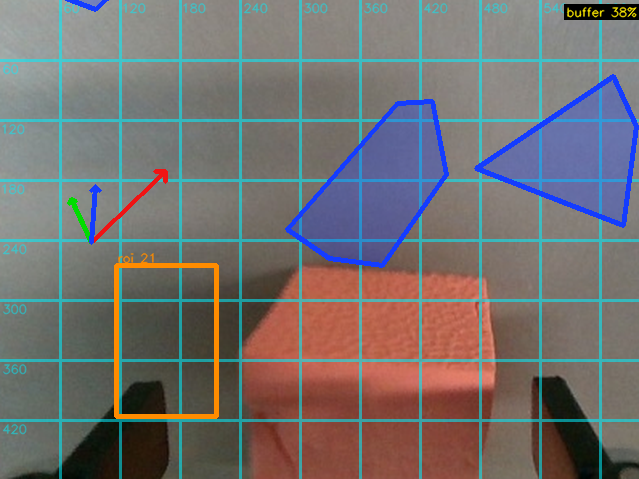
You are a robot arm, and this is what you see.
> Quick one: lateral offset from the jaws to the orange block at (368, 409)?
right 0.005 metres
